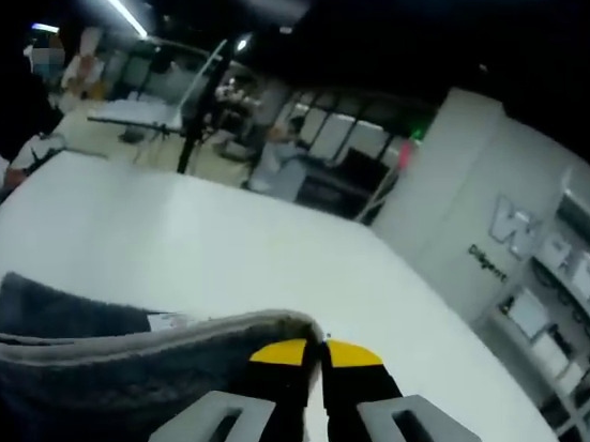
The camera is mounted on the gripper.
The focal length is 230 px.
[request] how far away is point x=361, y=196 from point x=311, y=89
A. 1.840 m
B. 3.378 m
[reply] B. 3.378 m
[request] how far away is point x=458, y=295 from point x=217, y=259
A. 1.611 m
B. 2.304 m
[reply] B. 2.304 m
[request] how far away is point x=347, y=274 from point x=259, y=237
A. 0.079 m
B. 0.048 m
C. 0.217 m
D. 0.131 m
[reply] C. 0.217 m
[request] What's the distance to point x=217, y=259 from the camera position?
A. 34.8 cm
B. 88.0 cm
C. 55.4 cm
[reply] A. 34.8 cm
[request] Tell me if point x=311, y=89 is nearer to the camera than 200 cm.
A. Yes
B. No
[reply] B. No
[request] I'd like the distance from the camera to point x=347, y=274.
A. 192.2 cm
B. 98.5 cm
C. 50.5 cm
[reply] C. 50.5 cm
